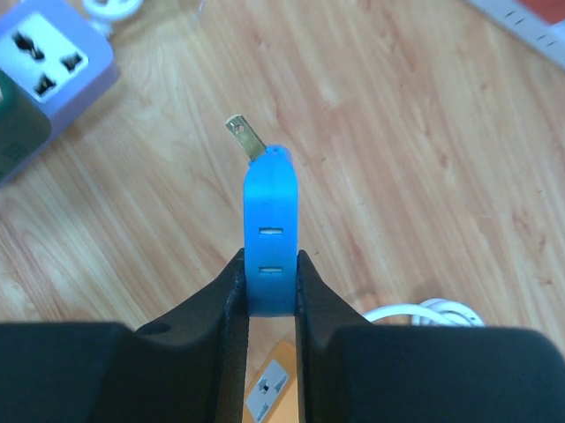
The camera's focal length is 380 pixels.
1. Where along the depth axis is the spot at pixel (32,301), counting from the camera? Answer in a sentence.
The distance from the camera to the spot at pixel (32,301) is 21.9 centimeters.
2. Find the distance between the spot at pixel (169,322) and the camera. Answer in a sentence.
Seen from the camera, the spot at pixel (169,322) lies at a depth of 7.8 centimeters.
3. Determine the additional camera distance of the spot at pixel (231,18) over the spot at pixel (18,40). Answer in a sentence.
The extra depth of the spot at pixel (231,18) over the spot at pixel (18,40) is 6.8 centimeters.
